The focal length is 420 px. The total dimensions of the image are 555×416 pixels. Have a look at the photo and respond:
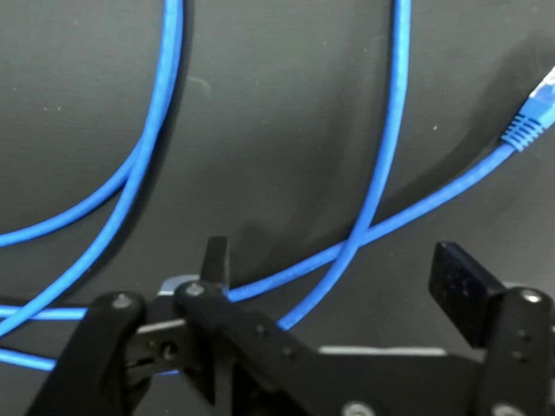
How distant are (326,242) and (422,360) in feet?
0.34

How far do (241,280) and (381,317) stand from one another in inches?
2.75

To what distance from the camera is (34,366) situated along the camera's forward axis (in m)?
0.21

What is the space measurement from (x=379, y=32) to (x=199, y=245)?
0.12 metres

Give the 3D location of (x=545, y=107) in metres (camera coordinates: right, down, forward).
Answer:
(0.101, -0.038, 0.167)

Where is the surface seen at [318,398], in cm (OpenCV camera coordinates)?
(0.7, 3.2, 7.2)

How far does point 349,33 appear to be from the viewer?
170 mm

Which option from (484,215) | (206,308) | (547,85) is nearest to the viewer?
(206,308)

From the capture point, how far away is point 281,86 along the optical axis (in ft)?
0.58

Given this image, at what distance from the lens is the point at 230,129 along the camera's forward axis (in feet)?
0.59

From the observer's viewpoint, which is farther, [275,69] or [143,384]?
[275,69]

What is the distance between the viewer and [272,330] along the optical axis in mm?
93

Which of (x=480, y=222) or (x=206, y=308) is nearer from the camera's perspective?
(x=206, y=308)

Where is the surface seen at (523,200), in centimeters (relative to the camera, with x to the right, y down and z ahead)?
(10.6, -0.3, 19.1)

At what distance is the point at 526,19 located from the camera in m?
0.17

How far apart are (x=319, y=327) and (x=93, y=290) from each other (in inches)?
4.44

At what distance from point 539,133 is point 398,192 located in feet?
0.18

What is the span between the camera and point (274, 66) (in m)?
0.17

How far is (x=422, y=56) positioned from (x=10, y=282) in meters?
0.21

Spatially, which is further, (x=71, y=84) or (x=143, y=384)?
(x=71, y=84)

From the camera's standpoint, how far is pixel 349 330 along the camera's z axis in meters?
0.21

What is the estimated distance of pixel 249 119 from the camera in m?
0.18

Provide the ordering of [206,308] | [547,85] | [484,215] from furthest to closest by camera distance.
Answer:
[484,215] → [547,85] → [206,308]
